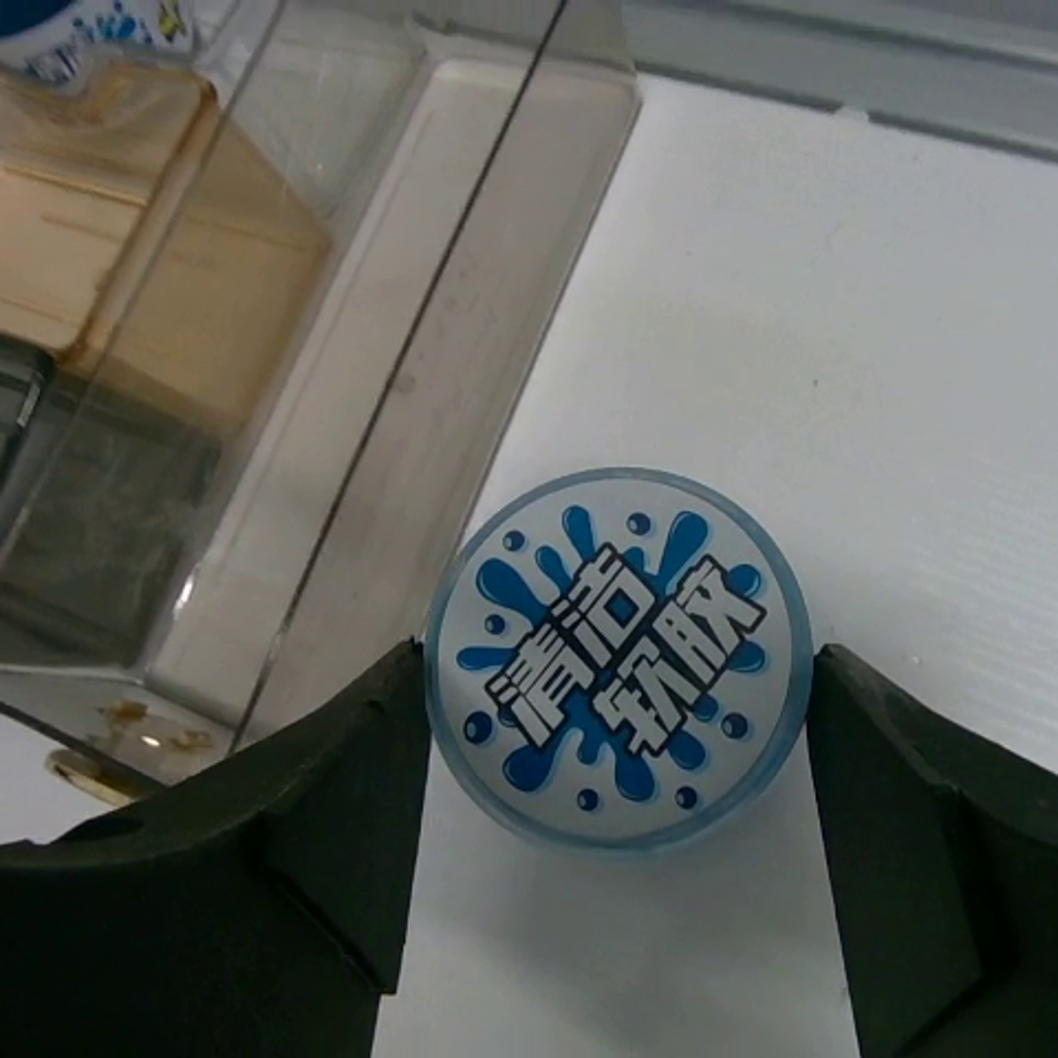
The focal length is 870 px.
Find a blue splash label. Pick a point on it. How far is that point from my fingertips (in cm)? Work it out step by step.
Where the fingertips would meet: pixel (623, 666), depth ≈ 14.9 cm
Blue splash label: pixel (620, 627), depth ≈ 14.2 cm
Ahead = object depth − fingertip depth = 14.2 − 14.9 = -0.7 cm
Right of the fingertips ≈ 0.0 cm
Down from the fingertips ≈ -0.7 cm
Total distance = √(ahead² + right² + down²) = √((-0.7)² + 0.0² + (-0.7)²) = 1.0 cm
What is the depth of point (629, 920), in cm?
20.5
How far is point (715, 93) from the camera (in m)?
0.261
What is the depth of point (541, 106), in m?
0.212
